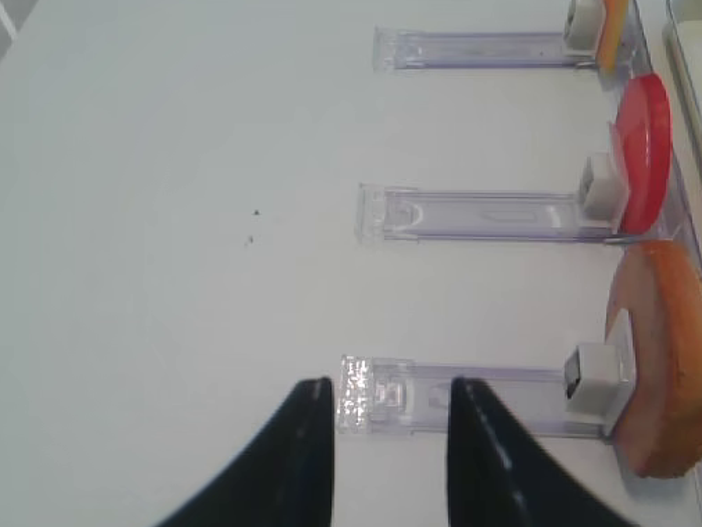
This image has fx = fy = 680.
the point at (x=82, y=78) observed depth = 52 cm
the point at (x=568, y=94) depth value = 45 cm
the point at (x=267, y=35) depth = 52 cm
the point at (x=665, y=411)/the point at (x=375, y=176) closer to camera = the point at (x=665, y=411)
